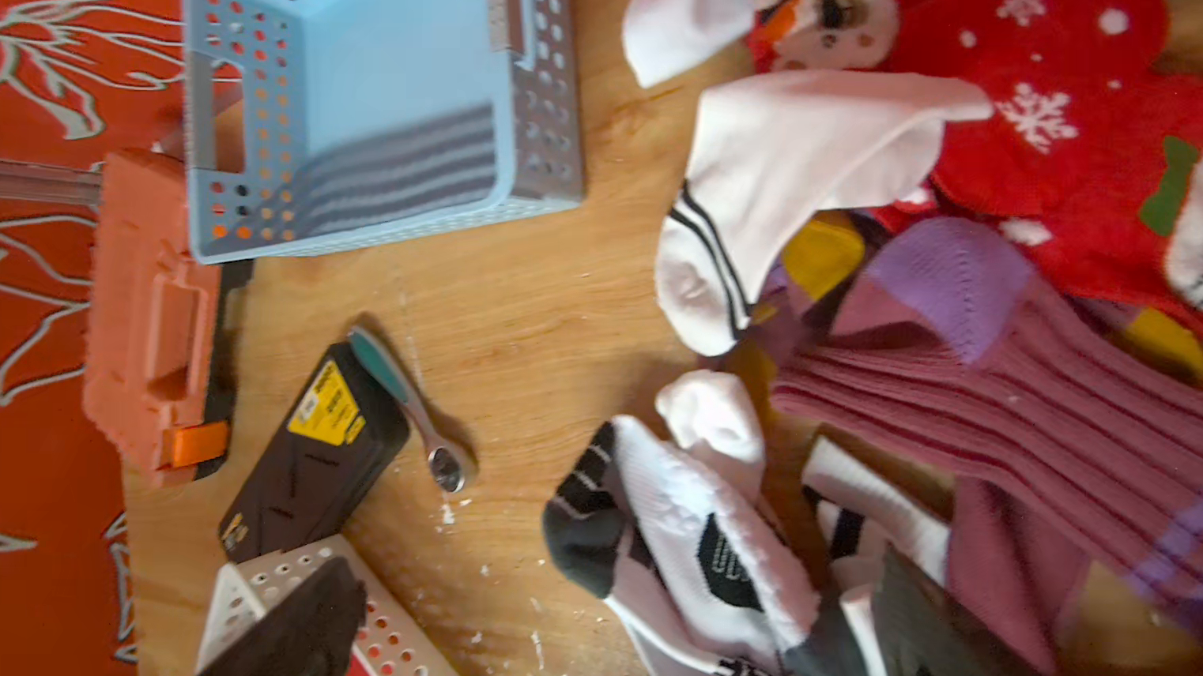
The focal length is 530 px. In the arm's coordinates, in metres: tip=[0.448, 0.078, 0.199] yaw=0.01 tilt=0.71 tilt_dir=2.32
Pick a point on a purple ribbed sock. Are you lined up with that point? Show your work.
Purple ribbed sock: at (1066, 413)
Spot straight below the gripper: (812, 410)
Offset right in the picture ≈ 0.089 m
Offset up in the picture ≈ 0.013 m
Picture right, in the arm's axes = (cos(yaw), sin(yaw)) = (cos(0.01), sin(0.01)) = (1.000, 0.010)
Picture up, in the arm's axes = (-sin(yaw), cos(yaw)) = (-0.010, 1.000)
Move = offset right × picture right + offset up × picture up = 0.089 × (1.000, 0.010) + 0.013 × (-0.010, 1.000) = (0.089, 0.014) m
Target = tip + move = (0.448, 0.078) + (0.089, 0.014) = (0.537, 0.092) m
Distance to move = √(0.089² + 0.014²) = 0.090 m
Lined up (within 0.02 m)? 0.090 ≥ 0.02, so no
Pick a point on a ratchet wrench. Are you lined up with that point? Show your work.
Ratchet wrench: at (410, 403)
Spot straight below the gripper: (812, 410)
Offset right in the picture ≈ -0.274 m
Offset up in the picture ≈ -0.020 m
Picture right, in the arm's axes = (cos(yaw), sin(yaw)) = (cos(0.01), sin(0.01)) = (1.000, 0.010)
Picture up, in the arm's axes = (-sin(yaw), cos(yaw)) = (-0.010, 1.000)
Move = offset right × picture right + offset up × picture up = -0.274 × (1.000, 0.010) + (-0.020) × (-0.010, 1.000) = (-0.274, -0.023) m
Target = tip + move = (0.448, 0.078) + (-0.274, -0.023) = (0.174, 0.055) m
Distance to move = √((-0.274)² + (-0.023)²) = 0.275 m
Lined up (within 0.02 m)? 0.275 ≥ 0.02, so no
